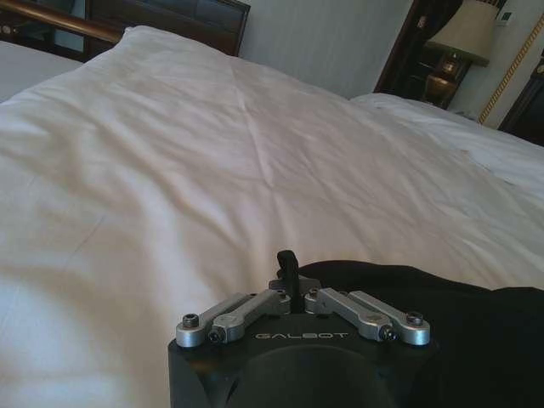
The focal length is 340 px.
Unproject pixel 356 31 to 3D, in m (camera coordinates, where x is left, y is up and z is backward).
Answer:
(-0.814, 1.751, -3.300)

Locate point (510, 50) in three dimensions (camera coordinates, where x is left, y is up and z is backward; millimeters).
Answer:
(-1531, 1027, -2163)

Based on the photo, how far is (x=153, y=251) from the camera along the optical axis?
0.217 m

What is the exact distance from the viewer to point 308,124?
0.687m

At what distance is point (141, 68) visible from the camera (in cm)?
70.3

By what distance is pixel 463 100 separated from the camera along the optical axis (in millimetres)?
2444

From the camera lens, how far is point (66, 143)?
304mm

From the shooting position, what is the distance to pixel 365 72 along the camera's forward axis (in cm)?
352.9

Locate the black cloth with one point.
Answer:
(442, 307)

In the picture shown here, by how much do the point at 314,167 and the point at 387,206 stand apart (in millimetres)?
111

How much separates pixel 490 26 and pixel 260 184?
2.505 meters

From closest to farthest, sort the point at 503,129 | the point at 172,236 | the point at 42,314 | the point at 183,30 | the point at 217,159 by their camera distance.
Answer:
1. the point at 42,314
2. the point at 172,236
3. the point at 217,159
4. the point at 503,129
5. the point at 183,30

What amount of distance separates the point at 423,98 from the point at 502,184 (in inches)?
76.24

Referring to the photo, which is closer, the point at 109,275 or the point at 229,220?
the point at 109,275

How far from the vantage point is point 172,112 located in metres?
0.472

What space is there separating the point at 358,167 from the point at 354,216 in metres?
0.199

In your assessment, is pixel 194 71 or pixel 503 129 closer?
pixel 194 71

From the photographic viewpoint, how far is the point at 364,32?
3.320m
